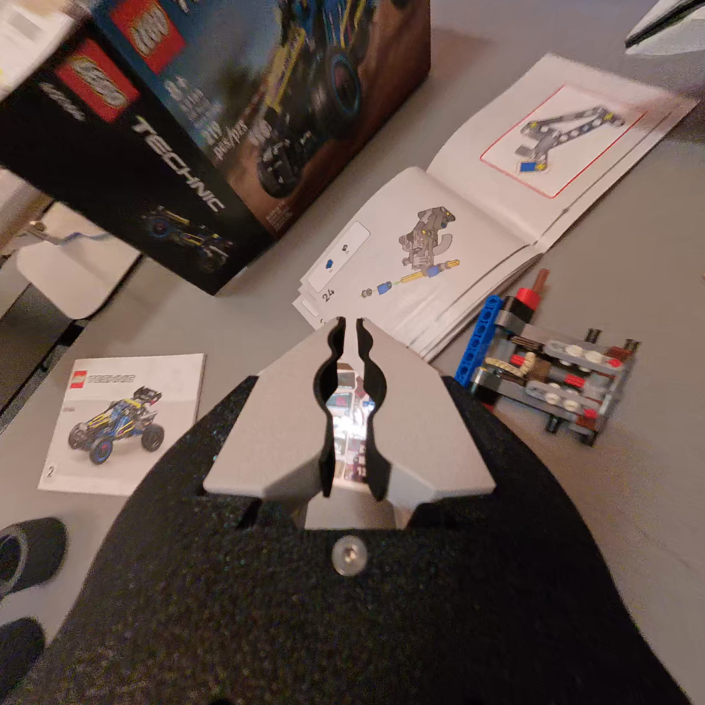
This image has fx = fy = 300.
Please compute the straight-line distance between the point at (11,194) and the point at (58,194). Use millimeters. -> roughly 65 mm
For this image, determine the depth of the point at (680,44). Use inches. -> Maybe 6 in.
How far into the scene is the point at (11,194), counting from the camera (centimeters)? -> I'd estimate 17 cm.
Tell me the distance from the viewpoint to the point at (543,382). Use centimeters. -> Approximately 15 cm.
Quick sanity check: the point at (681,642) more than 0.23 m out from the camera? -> No
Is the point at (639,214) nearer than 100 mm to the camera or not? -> No
